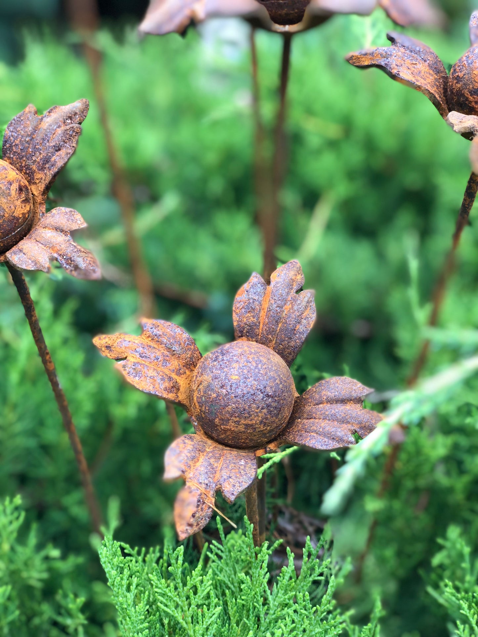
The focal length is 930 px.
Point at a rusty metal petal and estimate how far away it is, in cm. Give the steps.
Pixel: (276, 311)
Edges: (271, 348), (282, 265)
Size in pixels = √((282 − 271)² + (348 − 265)²) = 84 px
Actual size ≈ 3.6 cm
Distance = focal length × actual size ÷ size in pixels = 930 × 3.6 ÷ 84 = 39.9 cm
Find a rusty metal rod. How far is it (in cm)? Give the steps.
Pixel: (59, 397)
Edges: (8, 261), (101, 535)
Size in pixels = √((101 − 8)² + (535 − 261)²) = 289 px
Actual size ≈ 13.8 cm
Distance = focal length × actual size ÷ size in pixels = 930 × 13.8 ÷ 289 = 44.4 cm
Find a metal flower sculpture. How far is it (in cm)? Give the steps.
Pixel: (239, 393)
Edges: (165, 455), (313, 320)
Size in pixels = √((313 − 165)² + (455 − 320)²) = 200 px
Actual size ≈ 8.2 cm
Distance = focal length × actual size ÷ size in pixels = 930 × 8.2 ÷ 200 = 38.1 cm
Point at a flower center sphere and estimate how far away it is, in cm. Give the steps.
Pixel: (243, 394)
Edges: (241, 448), (243, 340)
Size in pixels = √((243 − 241)² + (448 − 340)²) = 108 px
Actual size ≈ 4.3 cm
Distance = focal length × actual size ÷ size in pixels = 930 × 4.3 ÷ 108 = 37.0 cm
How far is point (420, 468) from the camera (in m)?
0.564
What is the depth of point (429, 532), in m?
0.563
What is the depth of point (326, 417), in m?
0.380
